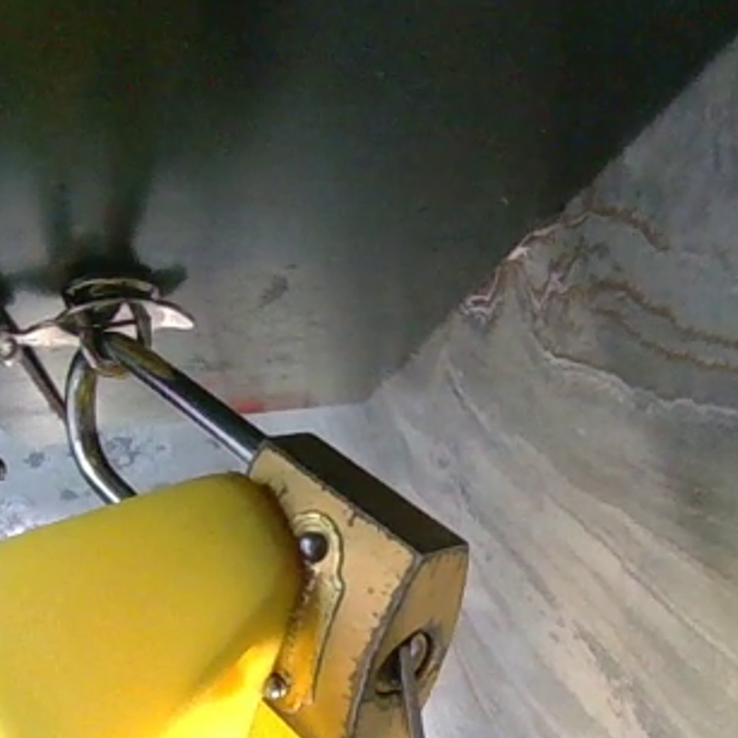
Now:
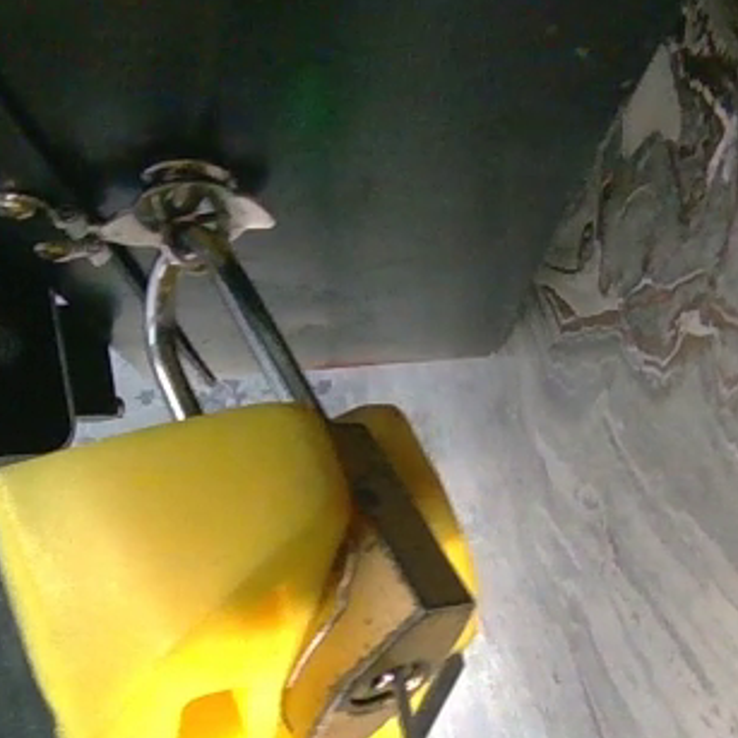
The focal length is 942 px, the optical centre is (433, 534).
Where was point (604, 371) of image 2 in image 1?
[443, 326]
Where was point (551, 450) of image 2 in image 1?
[409, 423]
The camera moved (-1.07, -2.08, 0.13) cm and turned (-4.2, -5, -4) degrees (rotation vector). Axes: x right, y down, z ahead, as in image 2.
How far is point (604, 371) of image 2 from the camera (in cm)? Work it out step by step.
In image 1: (443, 326)
Lens distortion: small
Corrected for the turn = (443, 326) rotated by (4.2, 5, 4) degrees = (544, 255)
Shift in y = 255 − 371 = -116 px
Pixels from centre = 255 − 534 = -279 px
Depth = (focal length × move down − pixels from centre × move ahead) ÷ shift = (942 × (-2.08) − (-279) × 0.13) ÷ (-116) = (-1959.36 − (-36.27)) ÷ (-116) = -1923.09 ÷ (-116) = 16.6 cm
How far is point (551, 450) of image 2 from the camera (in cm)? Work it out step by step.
In image 1: (409, 423)
Lens distortion: small
Corrected for the turn = (409, 423) rotated by (4.2, 5, 4) degrees = (502, 353)
Shift in y = 353 − 450 = -97 px
Pixels from centre = 353 − 534 = -181 px
Depth = (focal length × move down − pixels from centre × move ahead) ÷ shift = (942 × (-2.08) − (-181) × 0.13) ÷ (-97) = (-1959.36 − (-23.53)) ÷ (-97) = -1935.83 ÷ (-97) = 20.0 cm
